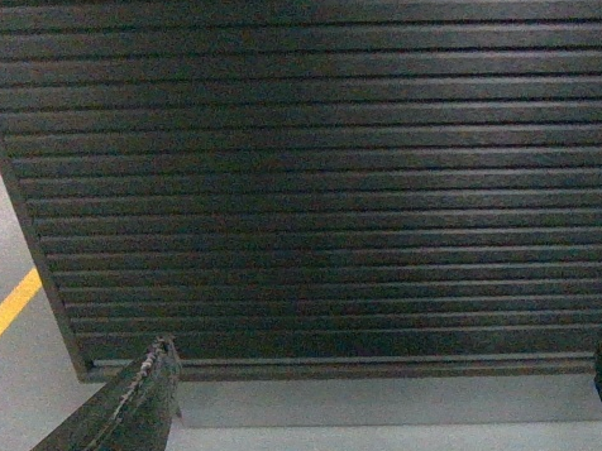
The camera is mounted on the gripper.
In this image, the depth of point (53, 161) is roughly 519 mm.
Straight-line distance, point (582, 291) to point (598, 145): 173 mm.
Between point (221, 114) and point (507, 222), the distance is 304 mm.
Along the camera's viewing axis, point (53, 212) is 553 mm out.
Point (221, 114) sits 484 mm from the camera.
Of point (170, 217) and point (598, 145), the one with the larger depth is point (170, 217).
